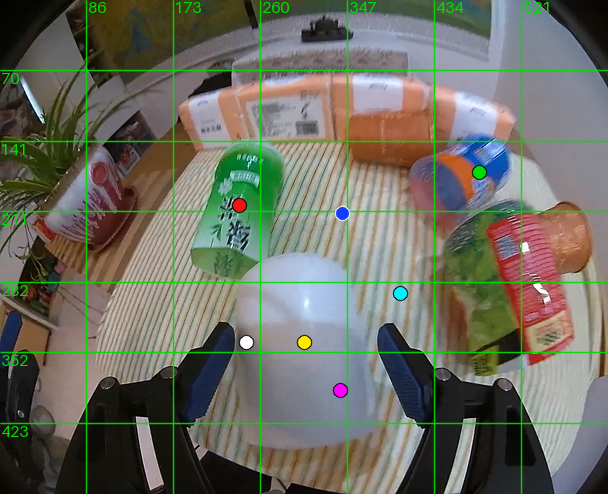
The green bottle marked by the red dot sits 6.4 in from the camera.
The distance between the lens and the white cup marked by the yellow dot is 3.9 in.
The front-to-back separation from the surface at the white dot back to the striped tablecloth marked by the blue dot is 4.3 in.
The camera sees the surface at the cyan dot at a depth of 6.8 in.
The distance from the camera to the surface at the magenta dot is 3.7 in.
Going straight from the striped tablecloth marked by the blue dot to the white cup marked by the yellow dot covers 5.8 in.
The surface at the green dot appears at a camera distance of 5.8 in.
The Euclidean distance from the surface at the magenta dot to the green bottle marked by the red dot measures 5.3 in.
